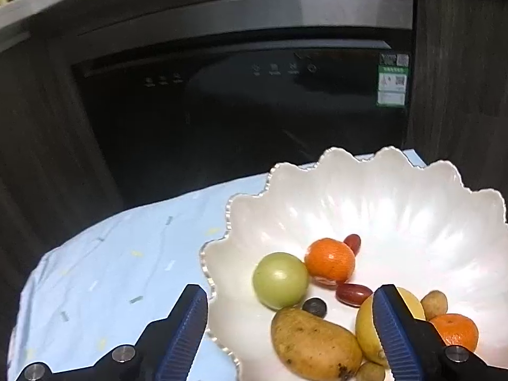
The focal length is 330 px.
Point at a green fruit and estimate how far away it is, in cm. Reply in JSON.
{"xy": [281, 278], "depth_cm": 25.3}
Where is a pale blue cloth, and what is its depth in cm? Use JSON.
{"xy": [123, 271], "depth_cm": 32.3}
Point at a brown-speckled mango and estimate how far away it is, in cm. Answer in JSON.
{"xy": [314, 345], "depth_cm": 21.5}
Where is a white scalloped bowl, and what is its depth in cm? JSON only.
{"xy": [405, 212], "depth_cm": 33.0}
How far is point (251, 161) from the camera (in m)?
0.57
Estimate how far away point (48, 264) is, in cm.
32.9
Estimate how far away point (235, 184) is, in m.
0.42
